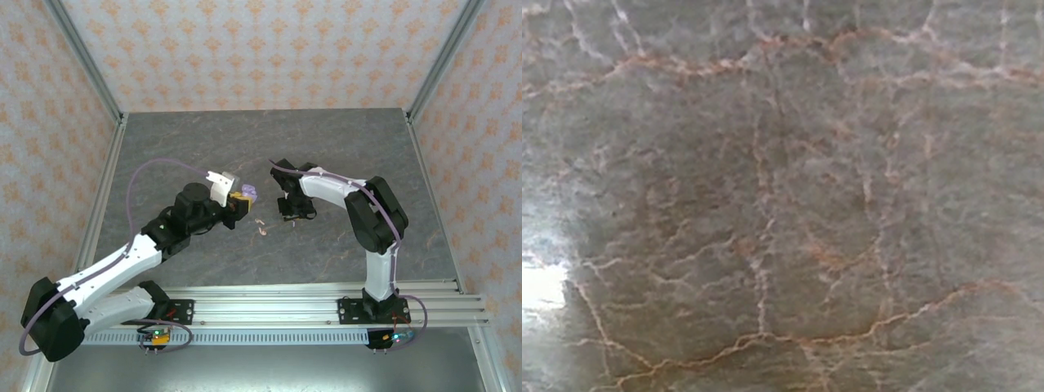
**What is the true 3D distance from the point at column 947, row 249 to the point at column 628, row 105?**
1.8 inches.

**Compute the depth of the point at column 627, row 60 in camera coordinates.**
2.7 inches.

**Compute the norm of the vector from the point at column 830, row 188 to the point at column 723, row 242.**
0.6 inches.

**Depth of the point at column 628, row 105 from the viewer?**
2.8 inches.

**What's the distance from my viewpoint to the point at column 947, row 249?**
3.1 inches.

